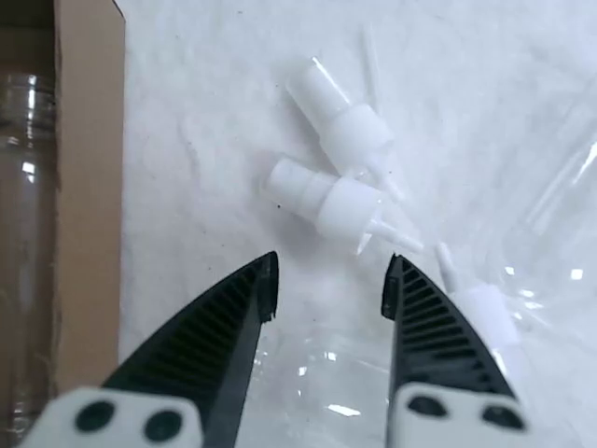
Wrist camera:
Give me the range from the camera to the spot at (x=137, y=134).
168 millimeters
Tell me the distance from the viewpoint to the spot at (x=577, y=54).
184 millimeters
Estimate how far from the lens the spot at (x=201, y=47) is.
173 millimeters
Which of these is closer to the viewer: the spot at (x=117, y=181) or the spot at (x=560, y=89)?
the spot at (x=117, y=181)
